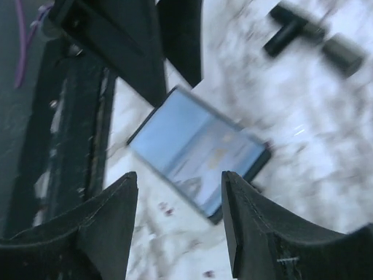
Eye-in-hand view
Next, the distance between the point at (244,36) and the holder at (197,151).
16.8 cm
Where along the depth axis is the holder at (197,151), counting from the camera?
32.9 cm
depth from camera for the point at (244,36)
37.5 cm
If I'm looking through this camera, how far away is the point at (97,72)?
44.6 cm
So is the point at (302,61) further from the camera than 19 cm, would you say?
yes
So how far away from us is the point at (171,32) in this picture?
25.7 cm
